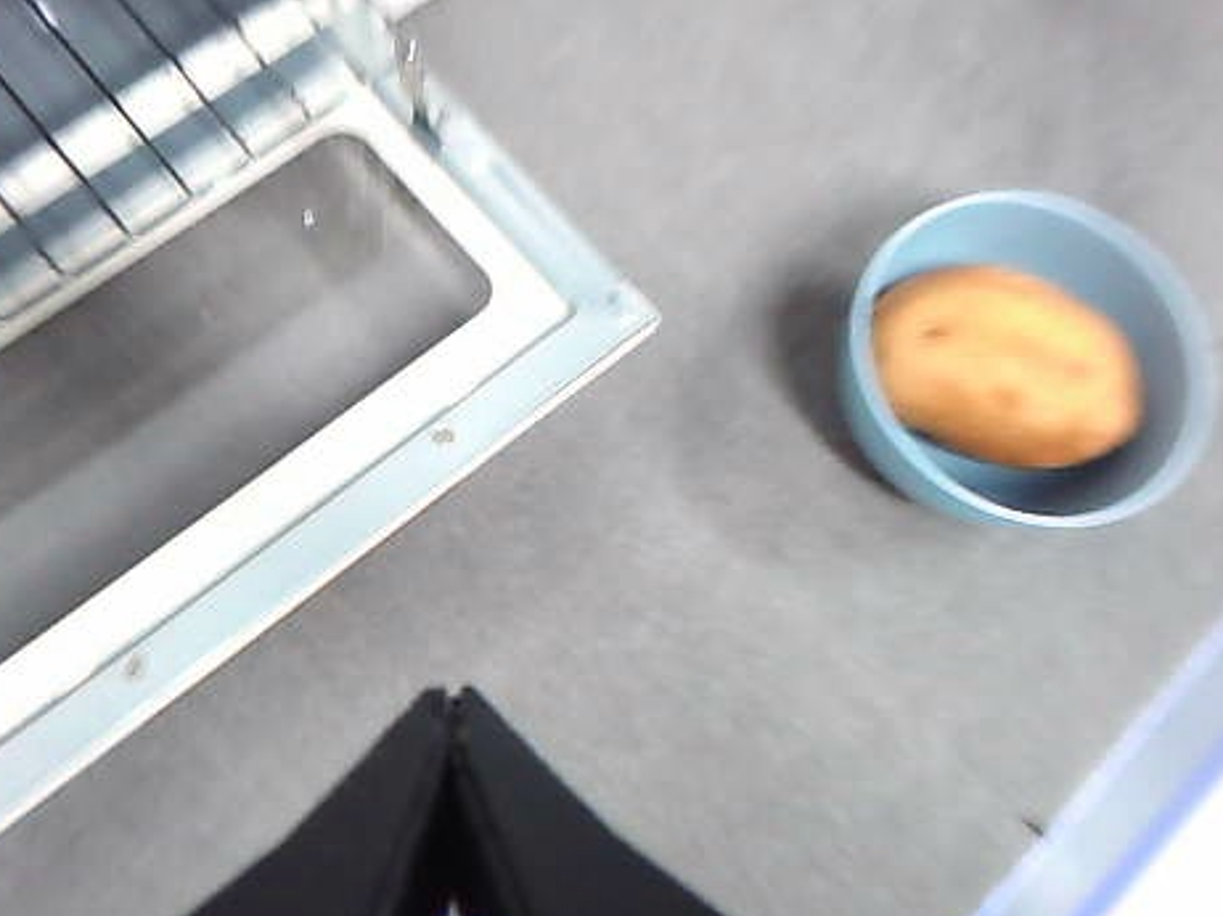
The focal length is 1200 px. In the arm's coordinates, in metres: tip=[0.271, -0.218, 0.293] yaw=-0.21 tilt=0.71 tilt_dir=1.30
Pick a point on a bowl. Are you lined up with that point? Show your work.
Bowl: at (1049, 234)
Spot straight below the gripper: (411, 879)
Offset right in the picture: about 0.225 m
Offset up in the picture: about 0.216 m
Picture right, in the arm's axes = (cos(yaw), sin(yaw)) = (cos(-0.21), sin(-0.21)) = (0.978, -0.208)
Picture up, in the arm's axes = (-sin(yaw), cos(yaw)) = (0.208, 0.978)
Move = offset right * picture right + offset up * picture up = 0.225 * (0.978, -0.208) + 0.216 * (0.208, 0.978) = (0.265, 0.164) m
Goal = tip + move = (0.271, -0.218) + (0.265, 0.164) = (0.536, -0.054) m
Distance to move = sqrt(0.265^2 + 0.164^2) = 0.312 m
Lined up (within 0.02 m)? 0.312 >= 0.02, so no
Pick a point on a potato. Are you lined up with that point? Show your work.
Potato: at (1001, 366)
Spot straight below the gripper: (411, 879)
Offset right in the picture: about 0.196 m
Offset up in the picture: about 0.160 m
Picture right, in the arm's axes = (cos(yaw), sin(yaw)) = (cos(-0.21), sin(-0.21)) = (0.978, -0.208)
Picture up, in the arm's axes = (-sin(yaw), cos(yaw)) = (0.208, 0.978)
Move = offset right * picture right + offset up * picture up = 0.196 * (0.978, -0.208) + 0.160 * (0.208, 0.978) = (0.225, 0.116) m
Goal = tip + move = (0.271, -0.218) + (0.225, 0.116) = (0.496, -0.102) m
Distance to move = sqrt(0.225^2 + 0.116^2) = 0.253 m
Lined up (within 0.02 m)? 0.253 >= 0.02, so no
